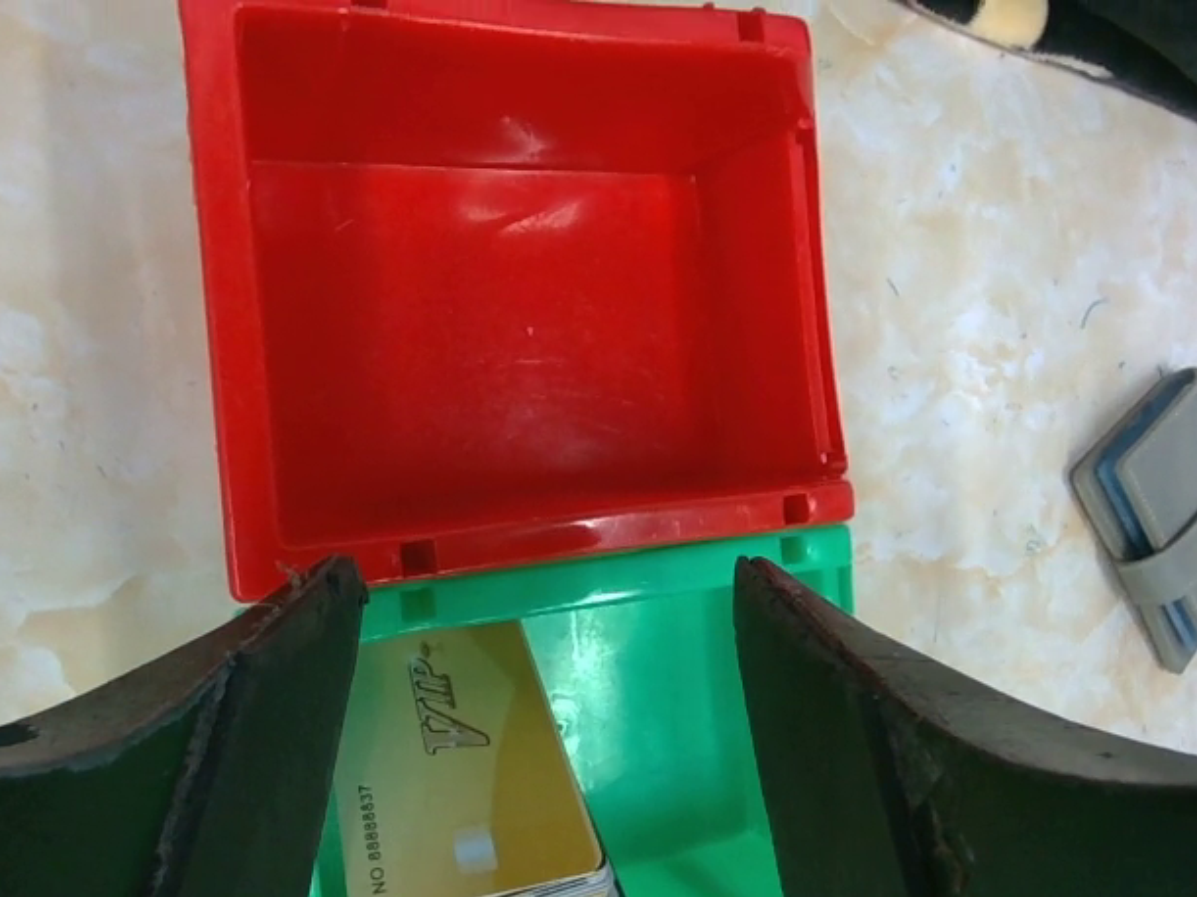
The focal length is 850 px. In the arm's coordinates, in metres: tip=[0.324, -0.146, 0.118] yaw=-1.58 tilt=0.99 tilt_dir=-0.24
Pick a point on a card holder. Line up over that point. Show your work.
Card holder: pixel (1162, 480)
Where the gripper would land: (485, 571)
Gap right in the image ≈ 0.290 m
Gap up in the image ≈ 0.029 m
Image right, in the arm's axes = (cos(yaw), sin(yaw)) = (cos(-1.58), sin(-1.58)) = (-0.009, -1.000)
Image up, in the arm's axes = (-sin(yaw), cos(yaw)) = (1.000, -0.009)
Move = gap right × image right + gap up × image up = 0.290 × (-0.009, -1.000) + 0.029 × (1.000, -0.009) = (0.026, -0.290) m
New position = tip + move = (0.324, -0.146) + (0.026, -0.290) = (0.350, -0.436) m
Distance to move = √(0.026² + (-0.290)²) = 0.291 m
Lined up before moving (within 0.02 m)? 0.291 ≥ 0.02, so no
